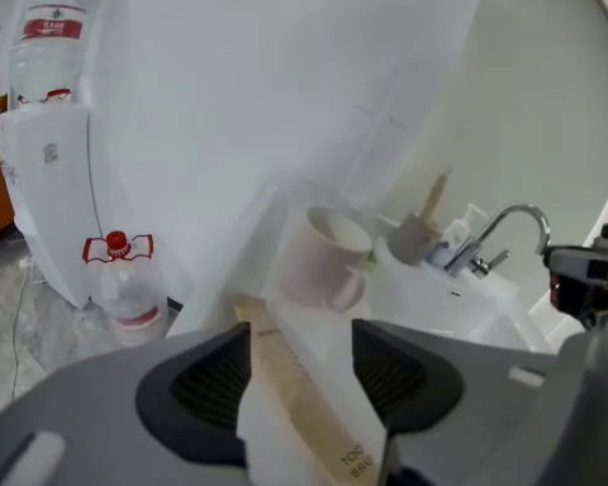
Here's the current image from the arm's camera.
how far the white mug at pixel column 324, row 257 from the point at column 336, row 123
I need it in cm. around 31.2 cm
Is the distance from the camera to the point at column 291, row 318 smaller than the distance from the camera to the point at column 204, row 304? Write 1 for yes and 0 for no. 0
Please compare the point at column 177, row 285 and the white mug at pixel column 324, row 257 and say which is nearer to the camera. the white mug at pixel column 324, row 257
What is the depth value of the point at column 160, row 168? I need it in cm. around 44.7 cm
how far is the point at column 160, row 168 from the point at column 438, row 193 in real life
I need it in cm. around 68.1 cm
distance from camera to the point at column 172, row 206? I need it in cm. around 50.7 cm
